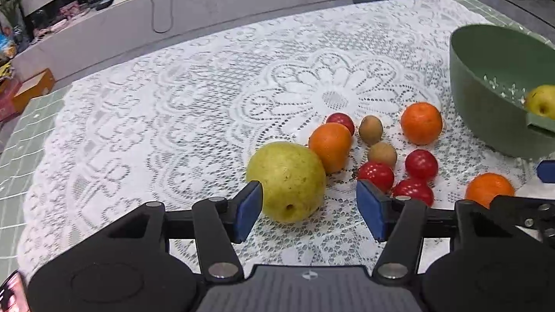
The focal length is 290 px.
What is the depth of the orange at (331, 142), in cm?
25.3
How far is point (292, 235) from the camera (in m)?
0.222
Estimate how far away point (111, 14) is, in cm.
130.4
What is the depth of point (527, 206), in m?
0.121
